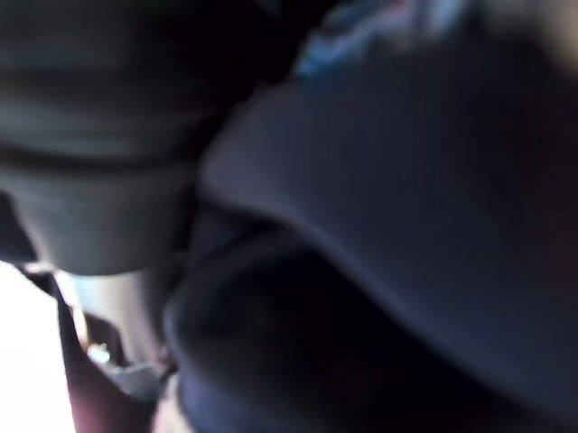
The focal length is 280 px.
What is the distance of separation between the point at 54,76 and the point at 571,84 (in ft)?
0.409

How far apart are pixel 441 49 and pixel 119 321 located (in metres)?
0.154

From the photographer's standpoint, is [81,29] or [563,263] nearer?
[563,263]

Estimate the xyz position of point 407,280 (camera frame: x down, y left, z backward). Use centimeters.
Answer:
(1.1, -3.0, -6.4)

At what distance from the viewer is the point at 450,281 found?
6.0cm

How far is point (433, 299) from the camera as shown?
6.2 cm

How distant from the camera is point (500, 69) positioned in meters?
0.063

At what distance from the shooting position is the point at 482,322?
0.058 m

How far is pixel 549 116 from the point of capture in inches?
2.31

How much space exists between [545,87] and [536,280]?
0.041 m

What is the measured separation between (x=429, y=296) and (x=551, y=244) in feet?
0.079

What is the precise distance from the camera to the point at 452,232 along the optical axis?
0.061 m

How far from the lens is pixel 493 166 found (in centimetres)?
6.1

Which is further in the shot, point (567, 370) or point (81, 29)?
point (81, 29)

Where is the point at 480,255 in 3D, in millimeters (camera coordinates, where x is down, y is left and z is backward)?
(5, -42, -59)

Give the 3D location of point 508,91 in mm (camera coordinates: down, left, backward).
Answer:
(-30, -51, -62)

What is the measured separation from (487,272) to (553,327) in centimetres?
1.4

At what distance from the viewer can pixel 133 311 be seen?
0.130 metres

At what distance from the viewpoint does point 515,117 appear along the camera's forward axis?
61 millimetres
